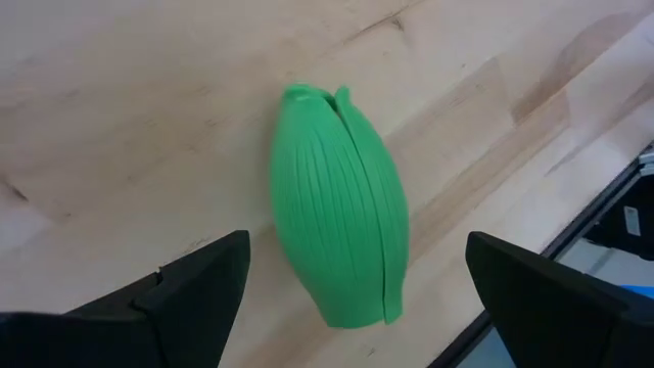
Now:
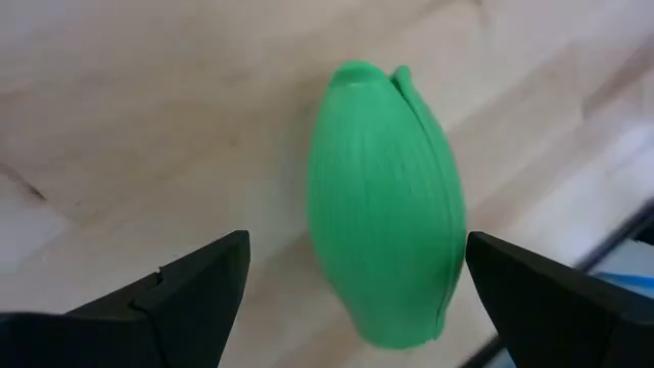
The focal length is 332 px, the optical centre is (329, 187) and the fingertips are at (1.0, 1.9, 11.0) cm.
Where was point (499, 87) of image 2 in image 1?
[430, 97]
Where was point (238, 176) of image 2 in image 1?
[204, 176]
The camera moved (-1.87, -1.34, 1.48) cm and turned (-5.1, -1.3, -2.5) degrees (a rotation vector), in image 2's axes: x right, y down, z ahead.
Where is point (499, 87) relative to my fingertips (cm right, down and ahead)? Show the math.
Same point in image 1: (430, 97)
Lens distortion: small
With the camera's turn undone = (430, 97) rotated by (5.1, 1.3, 2.5) degrees = (446, 68)
Disparity in x = 446 − 499 = -53 px
Pixels from centre = 446 − 329 = 117 px
Depth = (focal length × move right − pixels from centre × move ahead) ÷ disparity = (332 × (-1.87) − 117 × 1.48) ÷ (-53) = (-620.84 − 173.16) ÷ (-53) = -794 ÷ (-53) = 15.0 cm
Right of the camera = (x − centre x) × depth ÷ focal length = (499 − 329) × 15.0 ÷ 332 = 7.7 cm
Down from the camera = (y − centre y) × depth ÷ focal length = (87 − 187) × 15.0 ÷ 332 = -4.5 cm
From the fingertips = (right, down, depth) − fingertips = (7.7, -4.5, 15.0) − (1.0, 1.9, 11.0) = (6.7, -6.4, 4.0) cm
Between the fingers? no
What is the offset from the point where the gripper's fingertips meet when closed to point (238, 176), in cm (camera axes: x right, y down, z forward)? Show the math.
Same point in image 1: (204, 176)
Lens distortion: small
With the camera's turn undone = (204, 176) rotated by (5.1, 1.3, 2.5) degrees = (213, 141)
Disparity in y = 141 − 176 = -35 px
Pixels from centre = 141 − 187 = -46 px
Depth = (focal length × move down − pixels from centre × move ahead) ÷ disparity = (332 × (-1.34) − (-46) × 1.48) ÷ (-35) = (-444.88 − (-68.08)) ÷ (-35) = -376.8 ÷ (-35) = 10.8 cm
Right of the camera = (x − centre x) × depth ÷ focal length = (238 − 329) × 10.8 ÷ 332 = -3.0 cm
Down from the camera = (y − centre y) × depth ÷ focal length = (176 − 187) × 10.8 ÷ 332 = -0.4 cm
From the fingertips = (right, down, depth) − fingertips = (-3.0, -0.4, 10.8) − (1.0, 1.9, 11.0) = (-4.0, -2.3, -0.2) cm
Between the fingers? no
